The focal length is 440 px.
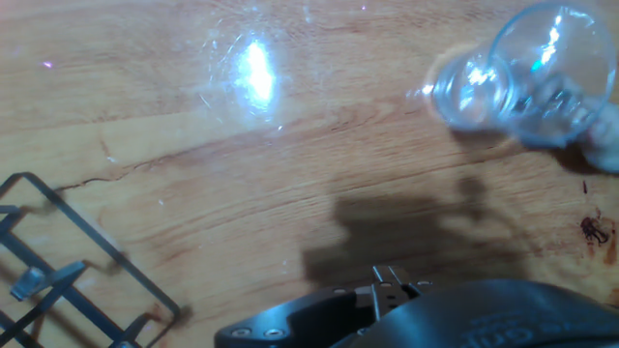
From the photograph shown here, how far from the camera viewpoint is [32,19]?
0.40 meters

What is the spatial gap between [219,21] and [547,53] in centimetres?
31.2

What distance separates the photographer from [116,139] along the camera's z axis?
1.356 feet

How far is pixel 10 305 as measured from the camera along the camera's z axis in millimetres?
421

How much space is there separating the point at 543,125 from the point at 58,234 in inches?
18.42

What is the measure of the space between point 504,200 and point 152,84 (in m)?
0.36

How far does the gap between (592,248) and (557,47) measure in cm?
20.6

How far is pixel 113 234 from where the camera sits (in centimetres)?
42.2

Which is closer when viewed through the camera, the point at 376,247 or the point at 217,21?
the point at 217,21

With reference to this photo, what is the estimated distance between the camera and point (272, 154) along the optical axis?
0.42 meters

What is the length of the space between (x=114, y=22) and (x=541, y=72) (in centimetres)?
39.6

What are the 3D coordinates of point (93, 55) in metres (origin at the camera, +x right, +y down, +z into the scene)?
(-0.205, -0.111, 0.405)

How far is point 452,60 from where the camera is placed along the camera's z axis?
0.42 m

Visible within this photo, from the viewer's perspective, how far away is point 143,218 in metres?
0.42

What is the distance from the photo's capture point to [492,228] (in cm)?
44.2

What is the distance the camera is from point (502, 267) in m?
0.45

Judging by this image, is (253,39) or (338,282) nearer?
(253,39)

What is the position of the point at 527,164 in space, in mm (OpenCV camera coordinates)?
(211, -11, 437)

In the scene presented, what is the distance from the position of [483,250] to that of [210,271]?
27.4 cm

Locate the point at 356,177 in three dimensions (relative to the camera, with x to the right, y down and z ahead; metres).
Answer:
(0.040, 0.001, 0.430)
